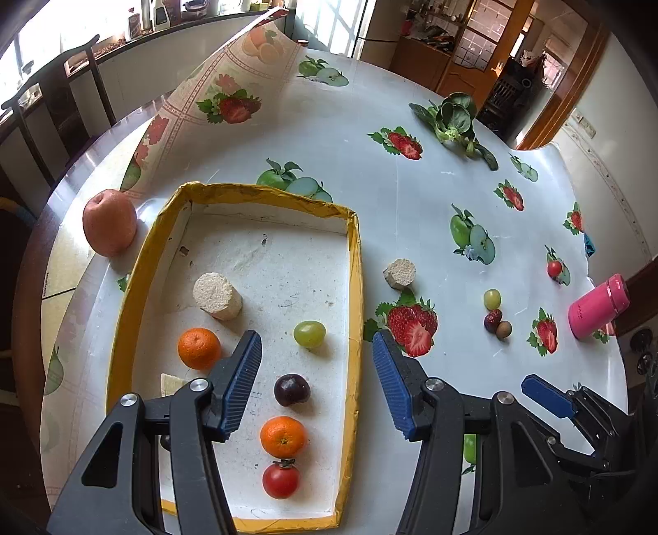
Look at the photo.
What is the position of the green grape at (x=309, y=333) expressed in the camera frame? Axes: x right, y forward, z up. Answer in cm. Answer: (-0.6, 20.2, -5.2)
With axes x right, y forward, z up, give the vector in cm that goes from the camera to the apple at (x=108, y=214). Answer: (-21.1, 18.9, 5.7)
